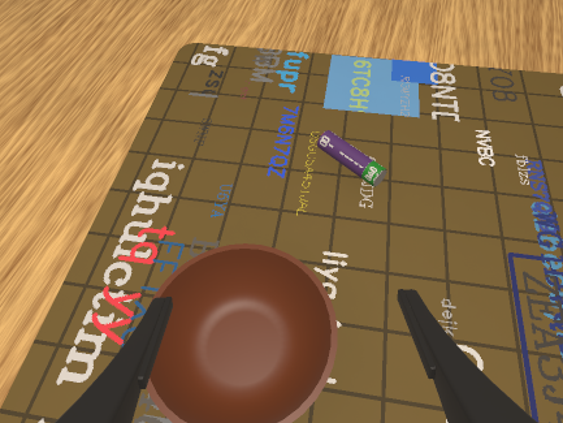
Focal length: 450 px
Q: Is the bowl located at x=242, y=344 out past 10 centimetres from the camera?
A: Yes
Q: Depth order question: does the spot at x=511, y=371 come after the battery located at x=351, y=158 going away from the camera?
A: No
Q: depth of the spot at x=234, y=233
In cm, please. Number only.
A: 28.3
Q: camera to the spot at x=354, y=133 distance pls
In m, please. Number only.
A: 0.327
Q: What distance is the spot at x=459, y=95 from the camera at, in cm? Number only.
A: 34.6
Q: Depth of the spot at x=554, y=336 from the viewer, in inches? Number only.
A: 9.5
